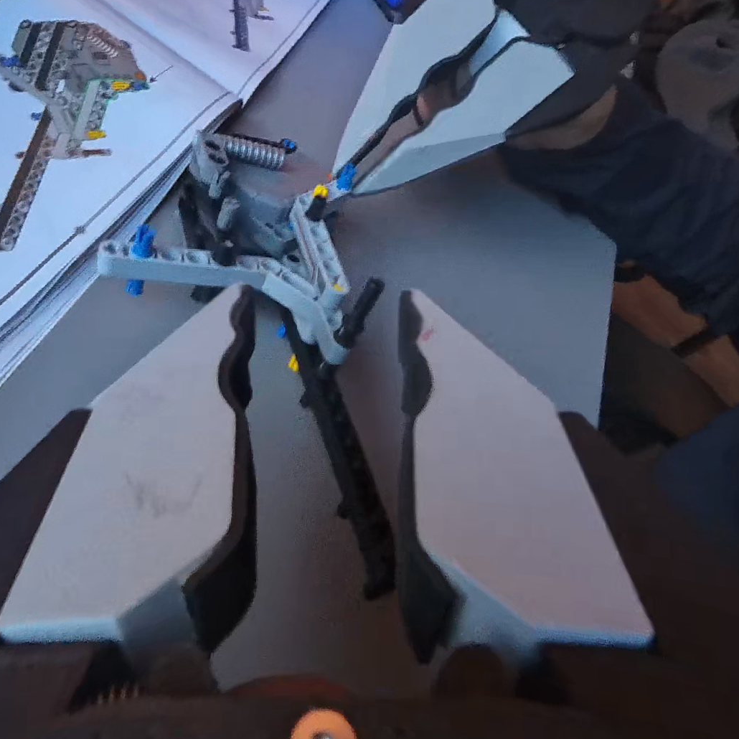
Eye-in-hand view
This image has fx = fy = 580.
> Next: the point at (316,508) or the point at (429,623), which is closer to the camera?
the point at (429,623)
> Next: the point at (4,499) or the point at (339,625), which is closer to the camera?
the point at (4,499)
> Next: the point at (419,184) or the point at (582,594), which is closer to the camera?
the point at (582,594)
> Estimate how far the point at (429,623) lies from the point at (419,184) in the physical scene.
277 mm
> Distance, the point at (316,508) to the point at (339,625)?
34 mm
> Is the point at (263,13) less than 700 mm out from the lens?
yes
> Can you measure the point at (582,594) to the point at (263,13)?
364 mm
